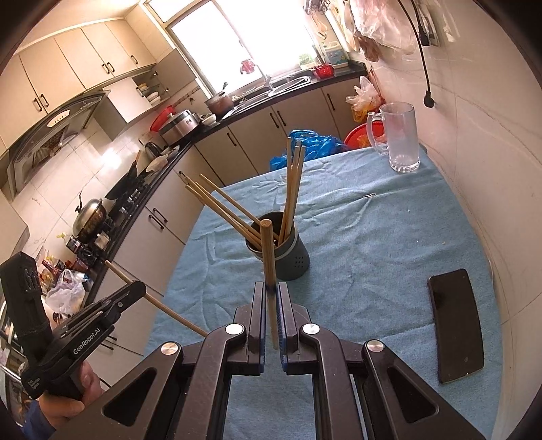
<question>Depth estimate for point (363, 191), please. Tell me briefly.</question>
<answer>Estimated at 41.2 centimeters.</answer>
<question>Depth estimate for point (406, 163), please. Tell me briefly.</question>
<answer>Estimated at 38.1 centimeters.</answer>
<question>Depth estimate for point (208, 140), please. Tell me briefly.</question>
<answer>Estimated at 151.0 centimeters.</answer>
